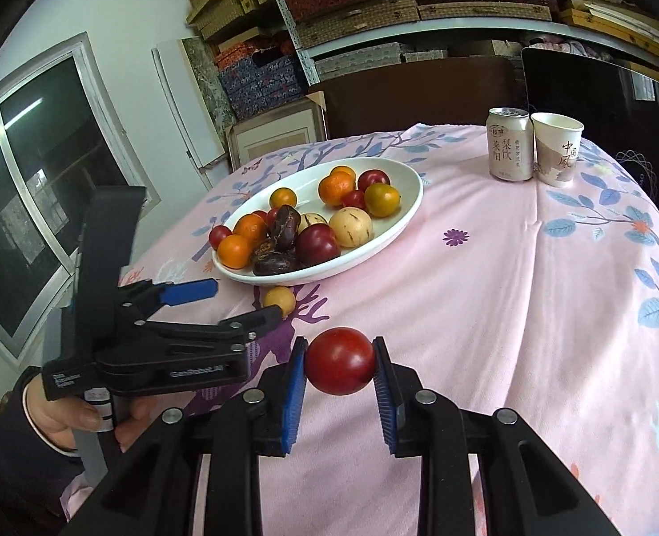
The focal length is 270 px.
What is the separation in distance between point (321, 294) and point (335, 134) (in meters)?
1.107

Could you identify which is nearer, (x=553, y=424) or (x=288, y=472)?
(x=553, y=424)

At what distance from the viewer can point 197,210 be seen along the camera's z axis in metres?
0.549

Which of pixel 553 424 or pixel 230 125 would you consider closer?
pixel 553 424

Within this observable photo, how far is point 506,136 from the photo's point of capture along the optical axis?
0.248 metres

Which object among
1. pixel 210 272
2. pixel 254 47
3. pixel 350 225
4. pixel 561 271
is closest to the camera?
pixel 561 271

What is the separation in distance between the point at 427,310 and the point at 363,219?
0.342ft

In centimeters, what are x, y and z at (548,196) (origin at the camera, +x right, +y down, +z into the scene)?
(25.0, -8.5, 23.4)

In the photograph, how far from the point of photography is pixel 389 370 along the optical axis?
90mm

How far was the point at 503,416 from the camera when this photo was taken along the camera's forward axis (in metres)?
0.058

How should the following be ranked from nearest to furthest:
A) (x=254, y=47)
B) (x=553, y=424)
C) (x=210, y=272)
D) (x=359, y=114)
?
(x=553, y=424)
(x=210, y=272)
(x=359, y=114)
(x=254, y=47)

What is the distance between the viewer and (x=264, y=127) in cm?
125.3

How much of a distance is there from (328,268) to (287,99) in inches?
54.09

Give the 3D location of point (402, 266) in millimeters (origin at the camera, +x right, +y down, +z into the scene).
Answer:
(65, -2, 238)

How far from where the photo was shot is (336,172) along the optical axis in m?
0.325

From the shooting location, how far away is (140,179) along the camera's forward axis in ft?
3.735

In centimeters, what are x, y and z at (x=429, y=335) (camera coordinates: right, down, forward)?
(6.9, 4.7, 17.8)

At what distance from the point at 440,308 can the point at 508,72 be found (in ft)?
3.396

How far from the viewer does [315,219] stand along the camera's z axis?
268 millimetres

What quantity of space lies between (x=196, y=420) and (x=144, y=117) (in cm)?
154.3

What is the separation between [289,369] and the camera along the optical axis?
3.71 inches

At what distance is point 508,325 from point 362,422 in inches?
4.67

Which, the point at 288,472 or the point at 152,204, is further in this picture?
the point at 152,204
